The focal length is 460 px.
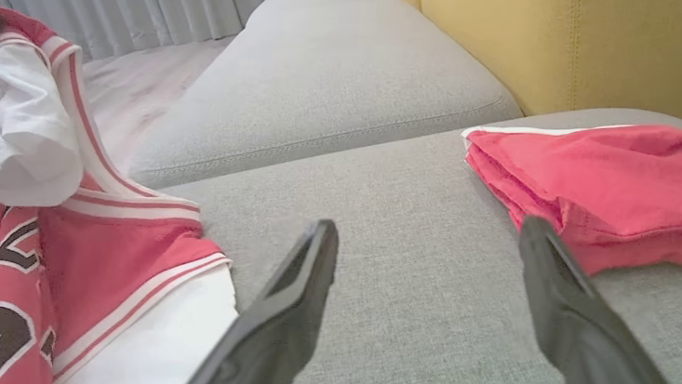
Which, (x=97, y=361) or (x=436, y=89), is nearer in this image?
(x=97, y=361)

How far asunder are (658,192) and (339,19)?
1078 mm

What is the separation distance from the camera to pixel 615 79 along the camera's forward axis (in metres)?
0.53

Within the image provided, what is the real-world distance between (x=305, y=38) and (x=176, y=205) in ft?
2.49

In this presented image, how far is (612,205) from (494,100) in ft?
1.37

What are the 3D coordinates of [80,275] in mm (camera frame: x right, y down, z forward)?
(-153, 50, 299)

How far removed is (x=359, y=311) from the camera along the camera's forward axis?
24.4 cm

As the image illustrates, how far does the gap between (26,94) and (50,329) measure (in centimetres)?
13.6

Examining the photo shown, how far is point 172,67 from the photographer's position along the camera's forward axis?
118.29 inches

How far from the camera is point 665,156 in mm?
264

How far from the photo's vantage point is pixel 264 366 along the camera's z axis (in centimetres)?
7.5

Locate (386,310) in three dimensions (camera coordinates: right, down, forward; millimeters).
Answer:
(24, 62, 240)

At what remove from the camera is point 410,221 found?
11.99 inches

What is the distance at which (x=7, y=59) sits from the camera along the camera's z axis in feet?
1.01

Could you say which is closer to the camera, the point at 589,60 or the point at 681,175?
the point at 681,175

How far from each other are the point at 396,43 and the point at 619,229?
698mm

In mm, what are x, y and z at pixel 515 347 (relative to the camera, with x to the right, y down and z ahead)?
(81, 73, 203)

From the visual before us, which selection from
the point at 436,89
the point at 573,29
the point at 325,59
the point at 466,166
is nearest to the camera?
the point at 466,166

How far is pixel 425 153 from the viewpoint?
40.6cm

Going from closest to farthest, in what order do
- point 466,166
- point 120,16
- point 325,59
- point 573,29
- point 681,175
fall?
point 681,175, point 466,166, point 573,29, point 325,59, point 120,16

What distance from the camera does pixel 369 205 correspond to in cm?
33.3

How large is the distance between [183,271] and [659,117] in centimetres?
44.3

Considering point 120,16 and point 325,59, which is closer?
point 325,59
